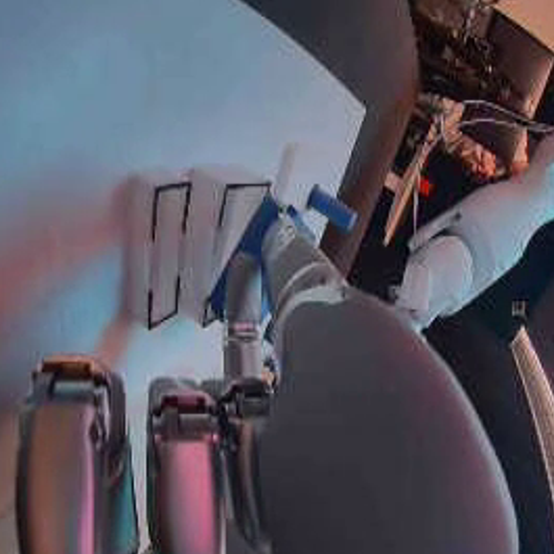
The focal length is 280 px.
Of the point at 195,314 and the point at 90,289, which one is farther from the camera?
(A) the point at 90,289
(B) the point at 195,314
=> B
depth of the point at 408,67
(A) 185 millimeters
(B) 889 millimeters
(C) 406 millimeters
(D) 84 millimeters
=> C
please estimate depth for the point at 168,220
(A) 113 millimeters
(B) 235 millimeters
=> A
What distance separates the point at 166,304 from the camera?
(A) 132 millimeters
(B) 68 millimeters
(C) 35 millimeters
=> A
